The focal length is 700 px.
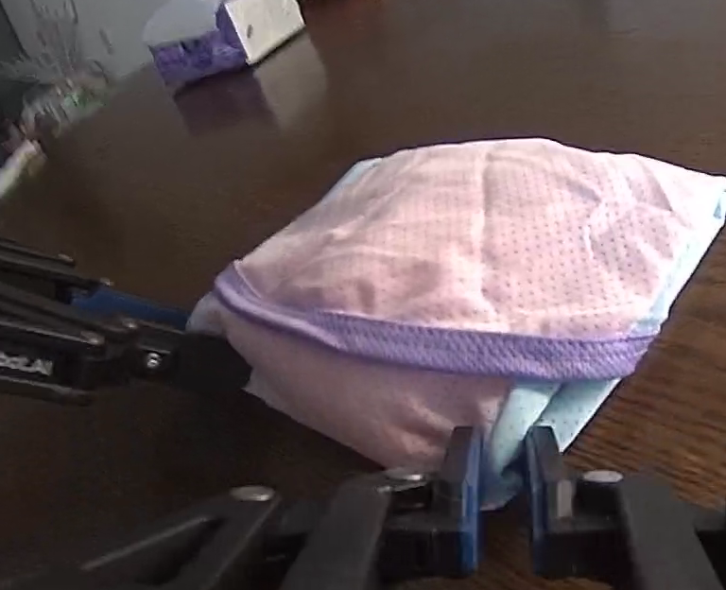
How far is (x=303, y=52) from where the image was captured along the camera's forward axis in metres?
0.625

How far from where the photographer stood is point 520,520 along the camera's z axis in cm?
14.6

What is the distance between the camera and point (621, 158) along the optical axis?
192 mm

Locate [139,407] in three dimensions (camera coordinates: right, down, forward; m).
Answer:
(-0.091, 0.044, 0.272)

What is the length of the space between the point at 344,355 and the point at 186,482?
0.092 m

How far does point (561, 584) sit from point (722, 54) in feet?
0.949

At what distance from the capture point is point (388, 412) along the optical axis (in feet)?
0.534

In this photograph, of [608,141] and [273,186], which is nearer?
[608,141]

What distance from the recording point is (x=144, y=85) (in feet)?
2.730

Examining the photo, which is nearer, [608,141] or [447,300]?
[447,300]

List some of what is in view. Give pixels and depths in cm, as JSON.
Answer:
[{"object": "garment", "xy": [494, 256], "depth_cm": 16.8}]

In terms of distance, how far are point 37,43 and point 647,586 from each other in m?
3.115

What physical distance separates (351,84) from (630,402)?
371mm

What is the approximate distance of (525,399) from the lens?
0.148m

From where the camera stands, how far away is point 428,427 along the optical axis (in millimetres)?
157

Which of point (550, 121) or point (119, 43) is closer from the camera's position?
point (550, 121)

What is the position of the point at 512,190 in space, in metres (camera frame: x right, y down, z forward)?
(0.040, -0.028, 0.186)

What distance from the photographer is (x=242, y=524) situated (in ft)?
0.266
